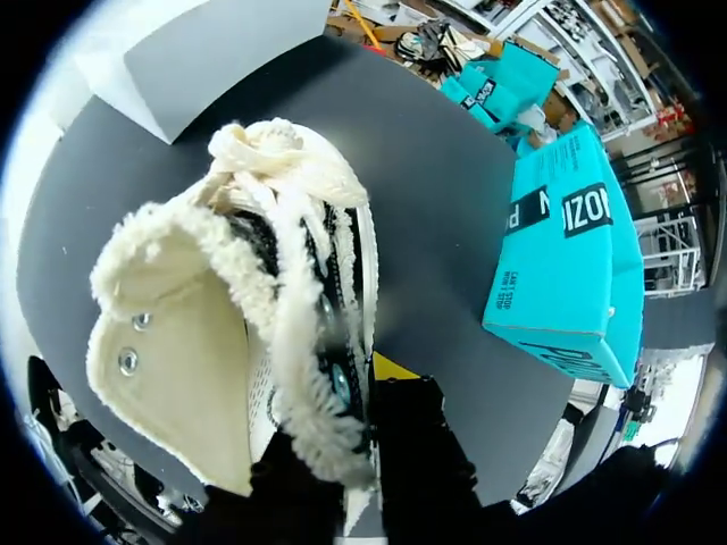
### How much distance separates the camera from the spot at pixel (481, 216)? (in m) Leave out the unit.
0.274

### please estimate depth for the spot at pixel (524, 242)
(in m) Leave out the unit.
0.240

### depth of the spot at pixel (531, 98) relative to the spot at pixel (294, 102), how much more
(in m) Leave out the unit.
0.570

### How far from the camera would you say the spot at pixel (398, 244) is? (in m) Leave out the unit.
0.236

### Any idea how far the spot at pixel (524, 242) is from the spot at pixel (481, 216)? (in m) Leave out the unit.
0.065

